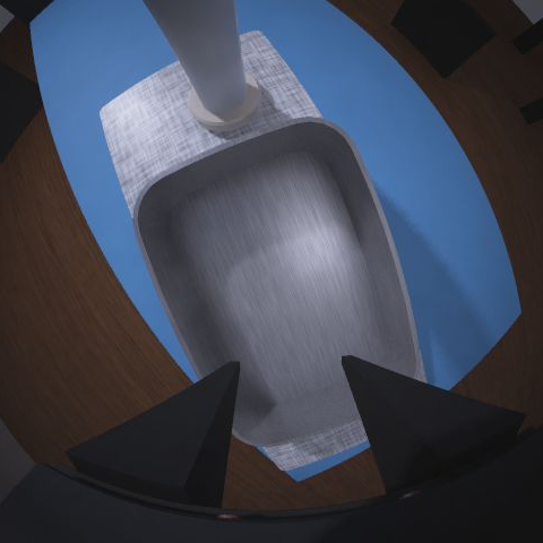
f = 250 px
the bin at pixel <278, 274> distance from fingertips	17 centimetres.
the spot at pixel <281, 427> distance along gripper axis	11 centimetres.
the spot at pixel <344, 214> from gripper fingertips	20 centimetres.
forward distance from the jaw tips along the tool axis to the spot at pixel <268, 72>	17 centimetres.
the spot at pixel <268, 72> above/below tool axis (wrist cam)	28 centimetres up.
